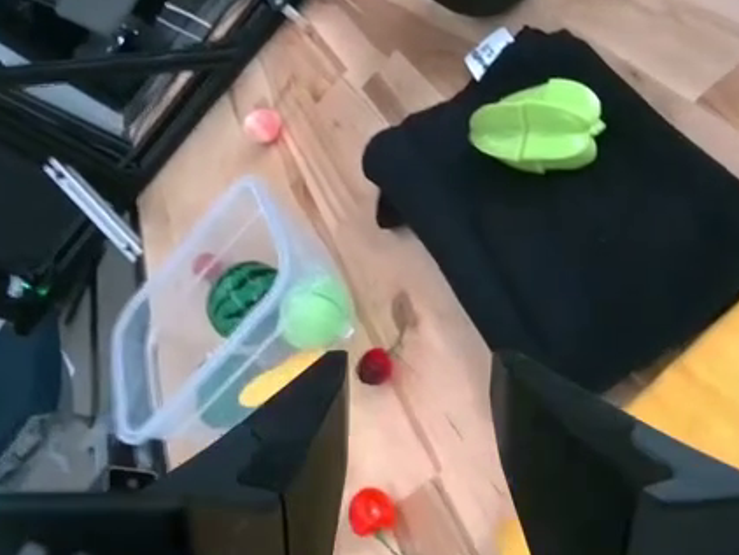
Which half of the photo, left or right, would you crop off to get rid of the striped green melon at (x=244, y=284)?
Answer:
Left.
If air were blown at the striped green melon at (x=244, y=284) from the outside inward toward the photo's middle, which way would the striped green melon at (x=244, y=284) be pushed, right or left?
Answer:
Right.
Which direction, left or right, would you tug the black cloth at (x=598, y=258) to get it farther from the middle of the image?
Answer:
Right.
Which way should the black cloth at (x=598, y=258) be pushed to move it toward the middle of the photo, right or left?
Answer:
Left.
